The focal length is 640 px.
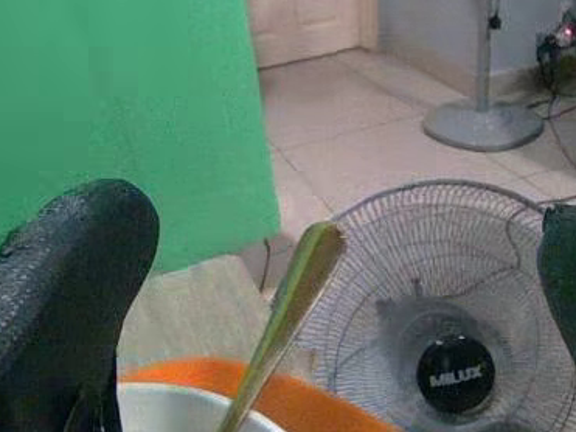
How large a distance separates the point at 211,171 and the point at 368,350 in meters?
0.506

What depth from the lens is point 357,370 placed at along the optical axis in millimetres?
827

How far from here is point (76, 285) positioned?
0.073 metres

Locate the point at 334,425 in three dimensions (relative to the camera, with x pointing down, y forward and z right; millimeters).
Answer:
(90, 280, 20)

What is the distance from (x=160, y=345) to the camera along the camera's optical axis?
0.358 metres

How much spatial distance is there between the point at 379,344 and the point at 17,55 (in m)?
0.622

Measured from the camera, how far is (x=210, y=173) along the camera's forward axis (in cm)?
38.7

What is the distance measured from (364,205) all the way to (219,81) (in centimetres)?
50.3

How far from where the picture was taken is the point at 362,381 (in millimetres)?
828

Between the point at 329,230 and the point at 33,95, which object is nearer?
the point at 329,230

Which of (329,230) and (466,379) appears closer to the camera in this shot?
(329,230)

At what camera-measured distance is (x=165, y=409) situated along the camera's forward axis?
0.219 metres

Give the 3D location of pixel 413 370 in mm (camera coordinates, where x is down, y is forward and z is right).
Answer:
(197, 827, 161)

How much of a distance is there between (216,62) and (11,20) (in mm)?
107

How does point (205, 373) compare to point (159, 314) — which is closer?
point (205, 373)

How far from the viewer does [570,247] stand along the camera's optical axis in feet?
0.300

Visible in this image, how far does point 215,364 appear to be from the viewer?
30.7 cm
